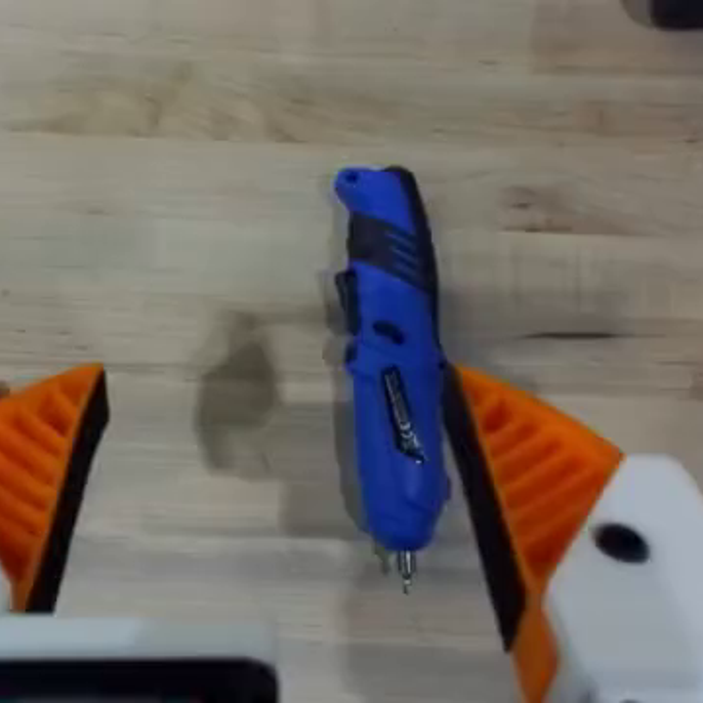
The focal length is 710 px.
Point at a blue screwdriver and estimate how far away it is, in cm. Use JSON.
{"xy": [387, 282], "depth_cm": 38.1}
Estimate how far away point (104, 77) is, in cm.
42.1
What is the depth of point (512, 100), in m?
0.420
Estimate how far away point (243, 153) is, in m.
0.419
